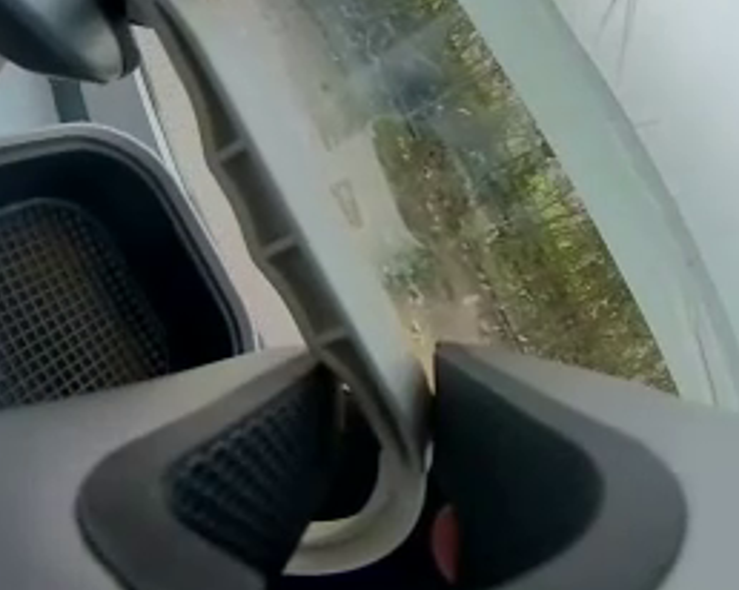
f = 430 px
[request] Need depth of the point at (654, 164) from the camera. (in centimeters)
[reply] approximately 21.6 cm
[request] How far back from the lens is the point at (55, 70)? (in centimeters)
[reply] approximately 7.1 cm
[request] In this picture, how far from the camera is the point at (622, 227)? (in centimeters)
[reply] approximately 24.1 cm
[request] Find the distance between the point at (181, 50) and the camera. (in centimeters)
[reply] approximately 7.2 cm
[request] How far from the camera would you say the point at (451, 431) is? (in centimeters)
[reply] approximately 11.0 cm
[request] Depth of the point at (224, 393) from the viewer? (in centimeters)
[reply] approximately 8.4 cm
